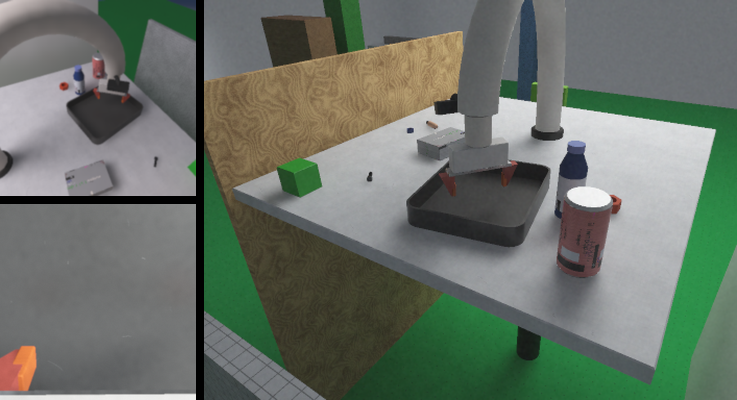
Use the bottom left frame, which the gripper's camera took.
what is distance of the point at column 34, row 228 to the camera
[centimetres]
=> 16.3
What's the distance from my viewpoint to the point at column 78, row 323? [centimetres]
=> 18.1
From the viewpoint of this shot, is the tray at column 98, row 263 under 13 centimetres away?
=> No.
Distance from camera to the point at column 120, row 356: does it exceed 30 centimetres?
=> No.
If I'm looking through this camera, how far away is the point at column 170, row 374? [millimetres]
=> 194
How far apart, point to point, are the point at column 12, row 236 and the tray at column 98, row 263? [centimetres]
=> 5.1
